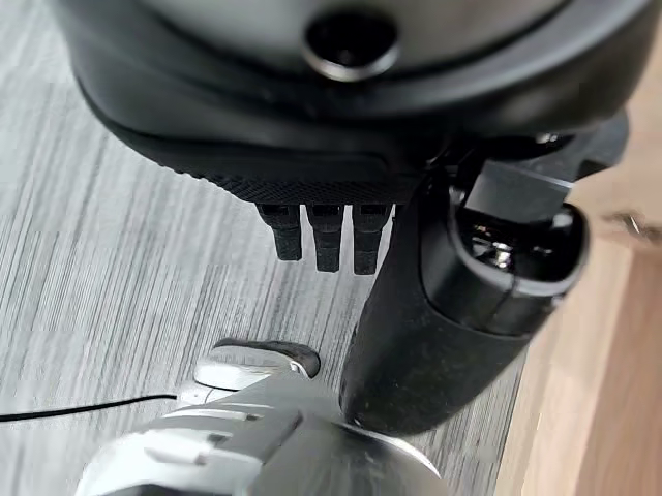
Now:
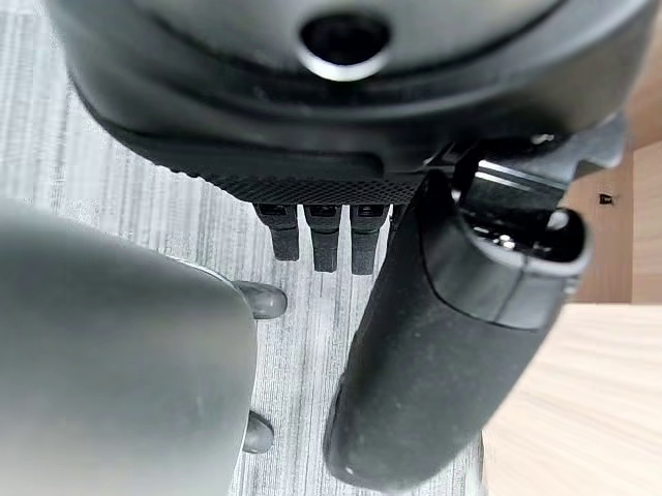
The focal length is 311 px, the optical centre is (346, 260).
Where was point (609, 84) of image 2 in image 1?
on the gripper
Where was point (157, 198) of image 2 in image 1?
[217, 278]
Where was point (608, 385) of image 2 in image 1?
out of view
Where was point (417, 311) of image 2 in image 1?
on the gripper
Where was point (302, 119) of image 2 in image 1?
on the gripper
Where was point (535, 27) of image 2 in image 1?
on the gripper
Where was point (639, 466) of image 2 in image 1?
out of view
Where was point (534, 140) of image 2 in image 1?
on the gripper
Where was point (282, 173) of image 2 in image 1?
on the gripper
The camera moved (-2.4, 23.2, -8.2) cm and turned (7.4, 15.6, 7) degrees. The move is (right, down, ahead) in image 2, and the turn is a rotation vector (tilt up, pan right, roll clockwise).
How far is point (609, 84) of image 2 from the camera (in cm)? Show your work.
Match in image 1: it moves with the camera, so can't triangulate
Depth by eye: about 4.2 cm
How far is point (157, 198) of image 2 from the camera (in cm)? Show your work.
Match in image 1: (217, 278)
Lens distortion: small
Corrected for the turn = (217, 278) rotated by (-7.4, -15.6, -7) degrees = (104, 351)
Shift in y = 351 - 198 = 153 px
Pixels from centre = 351 - 260 = 91 px
Depth = (focal length * move down - pixels from centre * move ahead) / shift = (311 * 23.2 - 91 * (-8.2)) / 153 = (7215.2 - (-746.2)) / 153 = 7961.4 / 153 = 52.0 cm
